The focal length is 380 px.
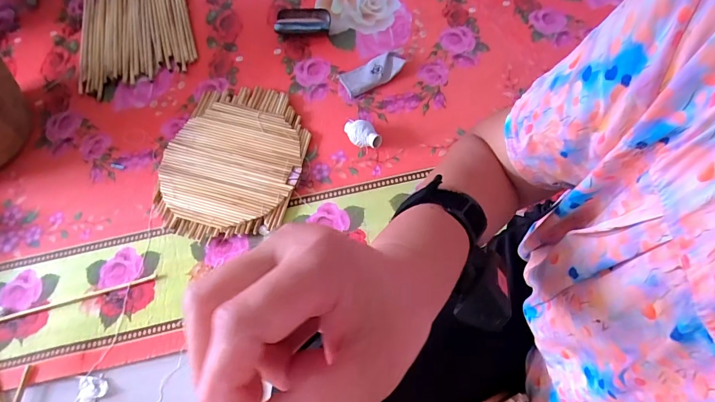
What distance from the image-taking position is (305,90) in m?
0.981

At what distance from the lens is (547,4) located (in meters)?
1.132

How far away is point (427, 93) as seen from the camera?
0.977m

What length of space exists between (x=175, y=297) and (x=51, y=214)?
40.6 cm

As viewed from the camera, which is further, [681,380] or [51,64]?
[51,64]

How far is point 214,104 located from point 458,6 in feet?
2.446

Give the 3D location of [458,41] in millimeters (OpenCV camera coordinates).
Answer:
(277, -438, 1042)

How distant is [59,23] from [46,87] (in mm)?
244

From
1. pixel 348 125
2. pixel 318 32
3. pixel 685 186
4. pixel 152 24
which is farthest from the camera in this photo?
pixel 152 24

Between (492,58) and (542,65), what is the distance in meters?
0.137

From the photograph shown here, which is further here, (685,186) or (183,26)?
(183,26)

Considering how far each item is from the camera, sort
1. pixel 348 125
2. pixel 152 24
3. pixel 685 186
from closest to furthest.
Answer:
pixel 685 186, pixel 348 125, pixel 152 24

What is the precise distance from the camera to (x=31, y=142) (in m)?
0.984

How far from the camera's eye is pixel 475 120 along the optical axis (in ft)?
3.082

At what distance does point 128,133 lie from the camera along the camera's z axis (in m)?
0.965

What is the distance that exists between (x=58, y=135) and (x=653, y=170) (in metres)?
1.224

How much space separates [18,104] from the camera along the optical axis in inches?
37.12

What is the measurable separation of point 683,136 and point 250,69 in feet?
3.219

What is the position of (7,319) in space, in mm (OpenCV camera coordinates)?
(-729, 248, 804)

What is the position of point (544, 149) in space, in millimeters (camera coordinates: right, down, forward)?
(137, -37, 278)

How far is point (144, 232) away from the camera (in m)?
0.863

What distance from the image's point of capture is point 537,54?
1.010m

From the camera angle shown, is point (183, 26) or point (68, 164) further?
point (183, 26)
